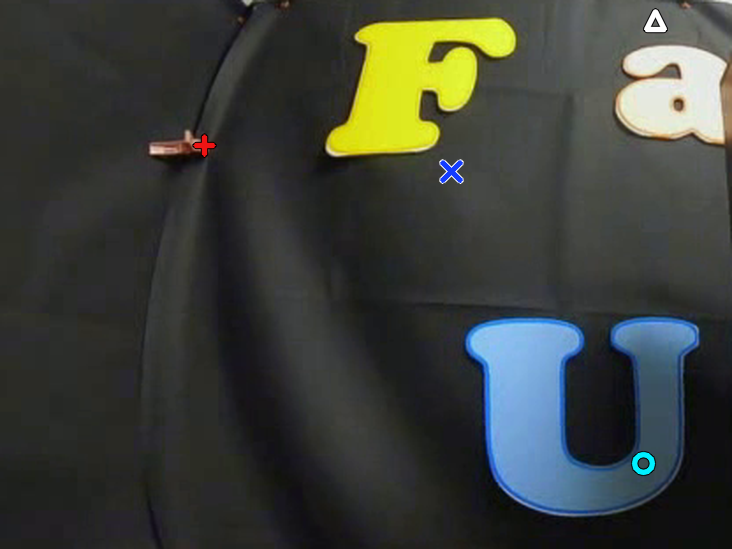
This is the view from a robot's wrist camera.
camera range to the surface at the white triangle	82.8 centimeters
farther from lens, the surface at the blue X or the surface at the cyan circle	the surface at the blue X
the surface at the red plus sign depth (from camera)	89.9 centimeters
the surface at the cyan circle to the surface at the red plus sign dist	86.3 centimeters
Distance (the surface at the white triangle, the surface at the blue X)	49.9 centimeters
